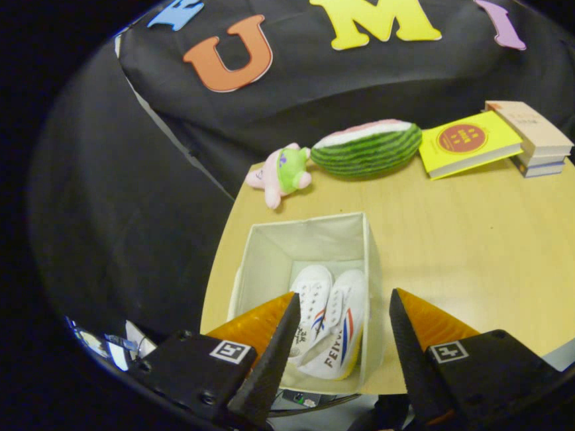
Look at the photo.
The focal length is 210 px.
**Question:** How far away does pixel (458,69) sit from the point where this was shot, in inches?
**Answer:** 13.2 in

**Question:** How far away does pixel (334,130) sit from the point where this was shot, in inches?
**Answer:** 26.8 in

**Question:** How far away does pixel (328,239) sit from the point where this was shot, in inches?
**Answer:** 13.9 in

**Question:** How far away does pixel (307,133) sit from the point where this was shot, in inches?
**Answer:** 28.1 in

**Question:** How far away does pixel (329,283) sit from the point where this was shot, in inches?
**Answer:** 14.4 in

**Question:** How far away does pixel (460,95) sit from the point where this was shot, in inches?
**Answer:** 16.3 in

